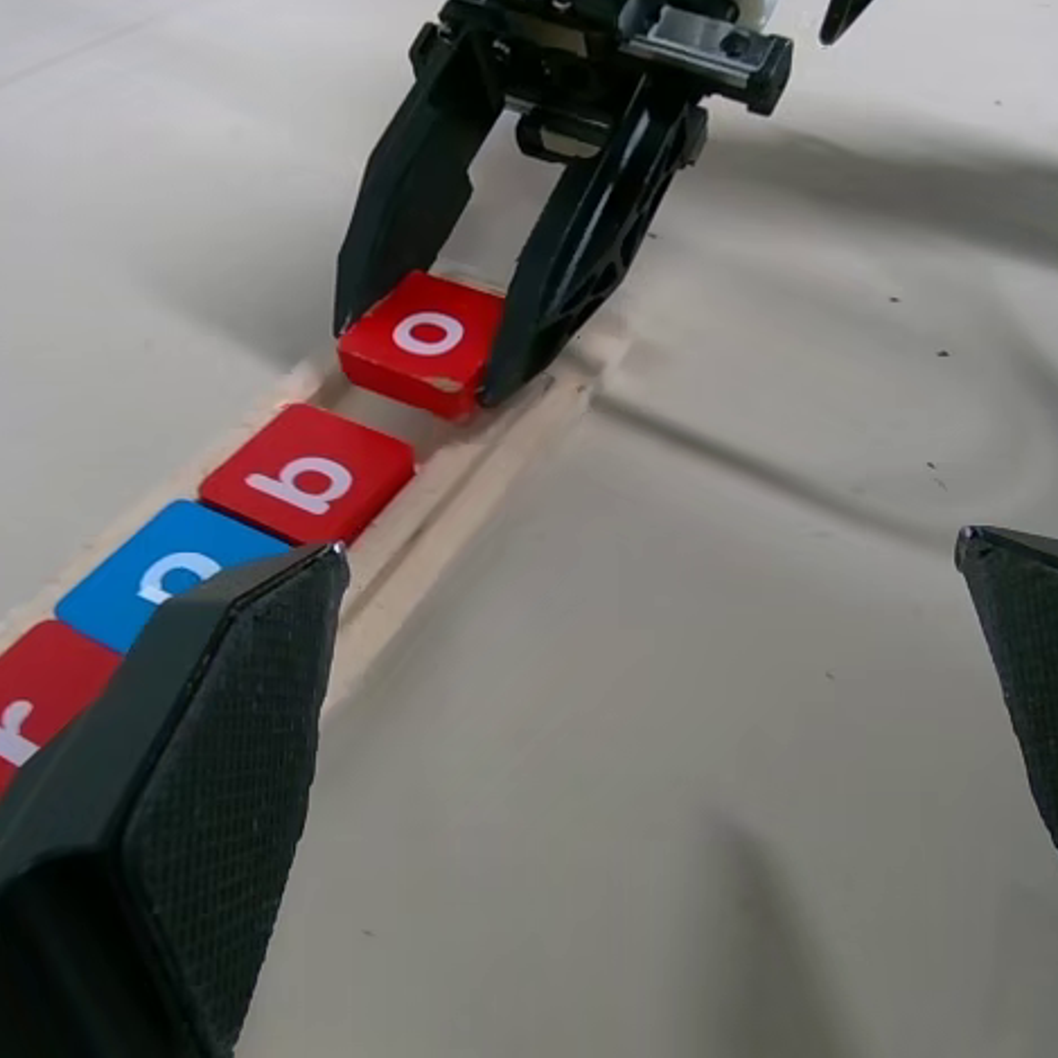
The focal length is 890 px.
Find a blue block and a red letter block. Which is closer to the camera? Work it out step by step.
Blue block: at (188, 540), depth ≈ 16.3 cm
Red letter block: at (420, 348), depth ≈ 18.4 cm
Depths: 16.3 < 18.4
Closer to the camera: blue block
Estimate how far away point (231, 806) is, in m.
0.071
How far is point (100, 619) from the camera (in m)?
0.149
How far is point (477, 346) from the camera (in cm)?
18.5
